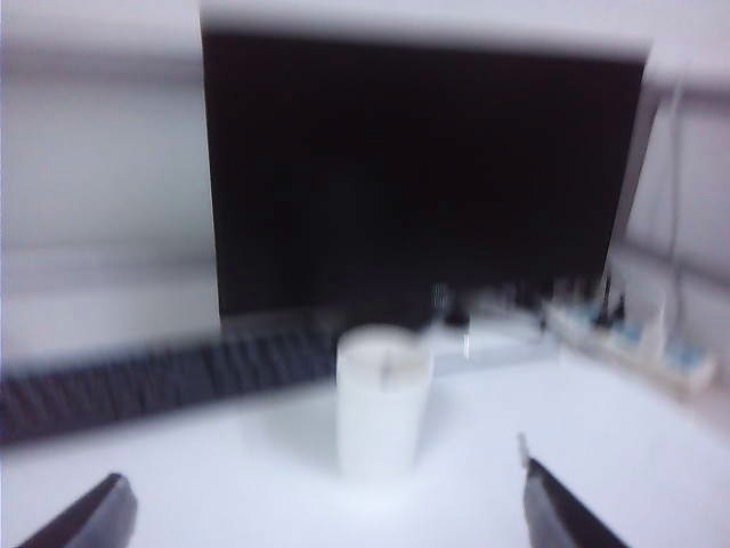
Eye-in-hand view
- distance camera to the surface at (616, 435): 568 mm
- the surface at (481, 354) depth (from camera): 705 mm
- d_depth(the surface at (309, 202), the surface at (116, 515)): 458 mm
- depth to the surface at (244, 305): 571 mm
- est. distance the surface at (309, 202) to the surface at (244, 305): 135 mm
- the surface at (593, 409) rearward offset from the surface at (286, 477): 134 mm
